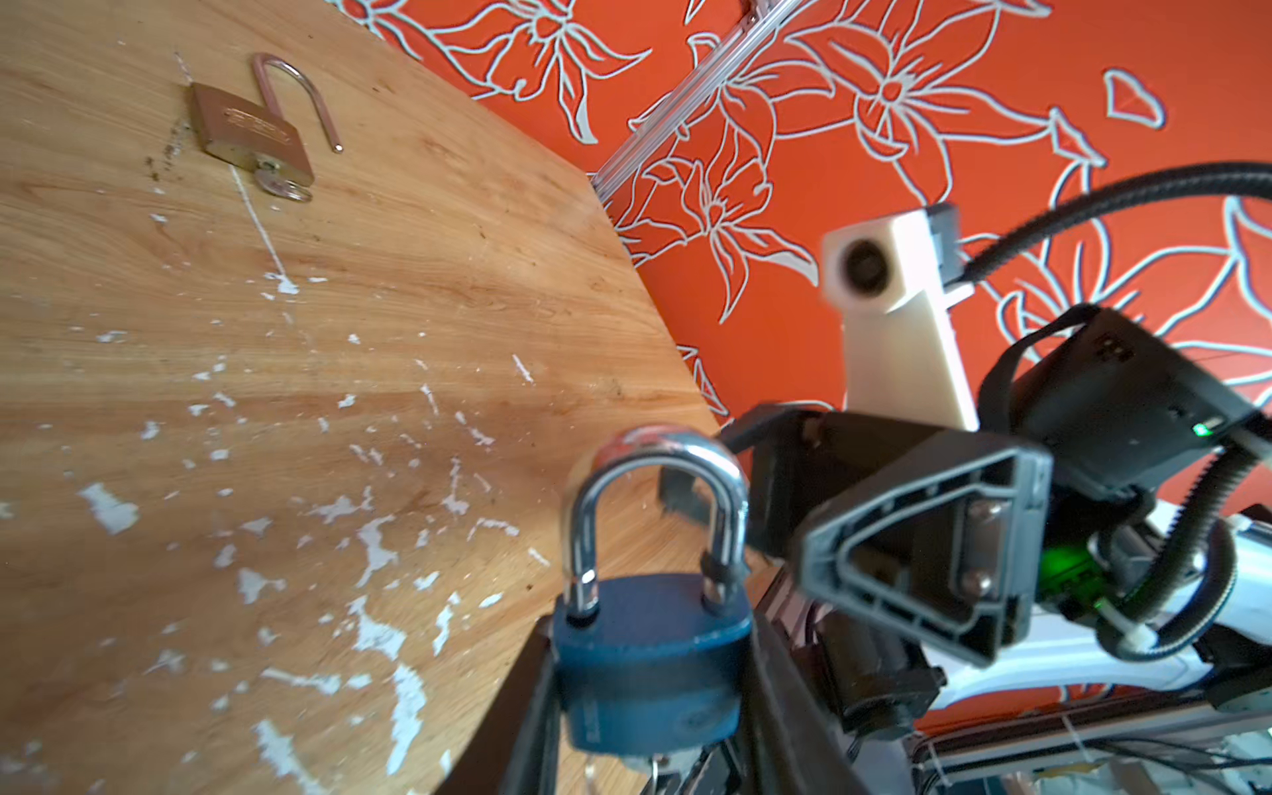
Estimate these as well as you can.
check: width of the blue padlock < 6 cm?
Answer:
Yes.
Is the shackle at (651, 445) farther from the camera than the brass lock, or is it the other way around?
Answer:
As for the shackle at (651, 445) and the brass lock, the farther away is the brass lock.
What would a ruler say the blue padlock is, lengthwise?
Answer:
The estimated length of the blue padlock is 5.6 cm.
